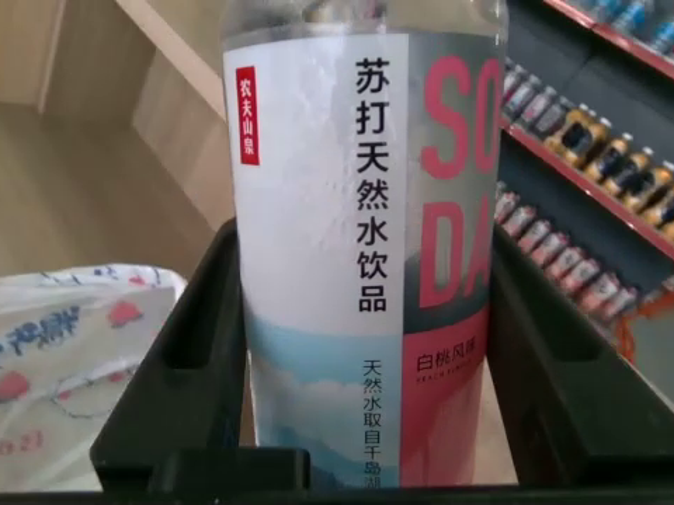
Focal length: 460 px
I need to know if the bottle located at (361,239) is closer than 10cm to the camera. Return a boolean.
true
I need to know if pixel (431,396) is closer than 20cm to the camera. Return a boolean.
true
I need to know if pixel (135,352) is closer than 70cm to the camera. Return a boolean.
true
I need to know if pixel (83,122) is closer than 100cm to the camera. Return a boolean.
true
